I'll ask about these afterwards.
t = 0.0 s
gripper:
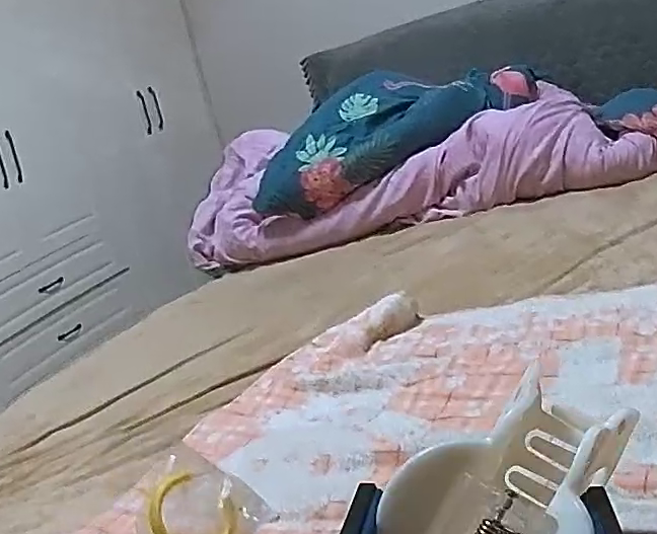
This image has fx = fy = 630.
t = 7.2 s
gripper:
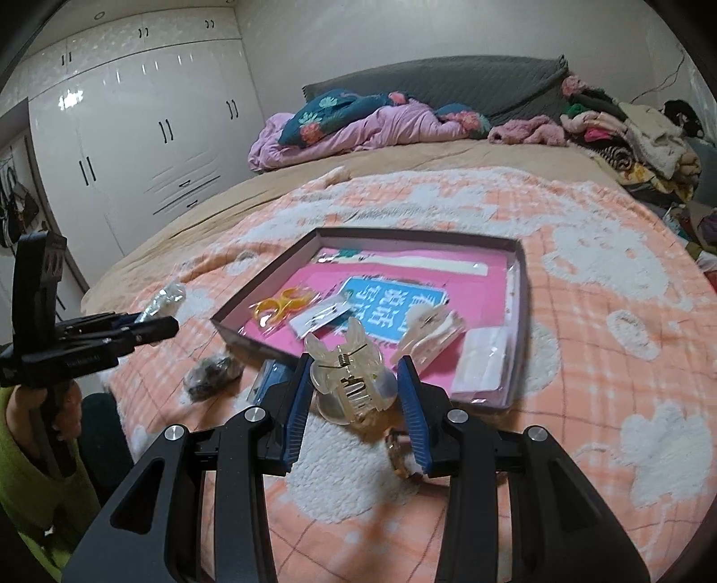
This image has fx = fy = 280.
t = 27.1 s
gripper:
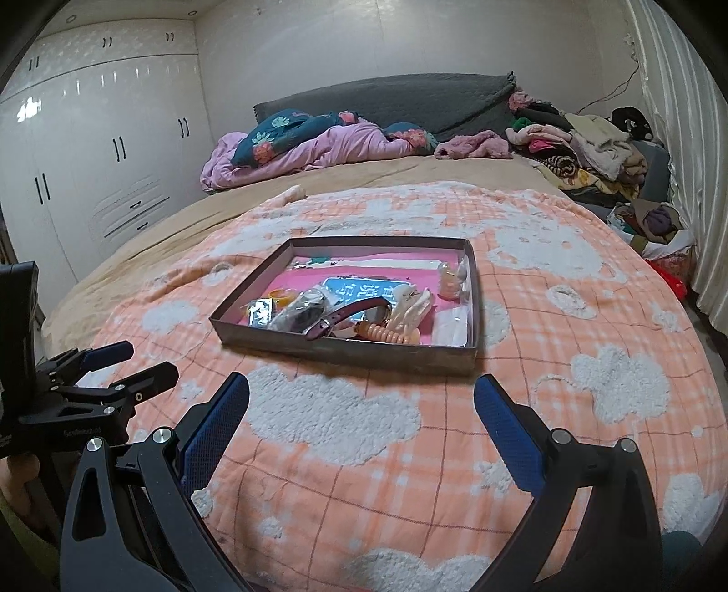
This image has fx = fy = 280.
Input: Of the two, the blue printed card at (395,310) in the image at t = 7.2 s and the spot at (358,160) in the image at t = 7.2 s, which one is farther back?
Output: the spot at (358,160) in the image at t = 7.2 s
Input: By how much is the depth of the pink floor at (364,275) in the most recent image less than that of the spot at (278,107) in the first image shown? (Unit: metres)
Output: 2.47 metres
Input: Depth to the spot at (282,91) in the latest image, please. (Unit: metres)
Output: roughly 1.95 metres
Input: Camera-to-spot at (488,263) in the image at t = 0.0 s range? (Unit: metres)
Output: roughly 1.08 metres
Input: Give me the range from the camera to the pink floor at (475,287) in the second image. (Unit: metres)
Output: roughly 0.29 metres
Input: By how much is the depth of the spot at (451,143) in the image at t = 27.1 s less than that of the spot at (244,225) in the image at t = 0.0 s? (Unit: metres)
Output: 0.45 metres
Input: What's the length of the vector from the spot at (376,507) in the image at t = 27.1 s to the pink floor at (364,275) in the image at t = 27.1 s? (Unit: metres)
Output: roughly 0.31 metres
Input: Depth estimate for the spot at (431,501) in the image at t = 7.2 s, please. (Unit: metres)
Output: roughly 0.14 metres
